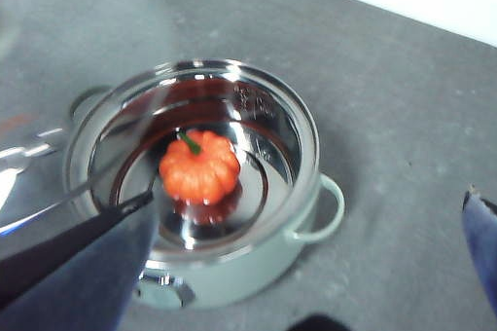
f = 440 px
Quick one: lateral offset from the jaws to the pot at pixel column 235, row 267 (cm)?
Answer: 6.4 centimeters left
my fingertips and the orange pumpkin at pixel column 199, row 167: how far apart (cm)?
Answer: 33.4 centimeters
Estimate how much forward motion is left before the fingertips come level with the pot at pixel column 235, row 267. (Unit: cm)
Answer: 19.0 centimeters
Where does the pot at pixel column 235, row 267 lie vertically with respect to the gripper's line of approach, according to the wrist camera (cm)?
Answer: 18.3 centimeters down
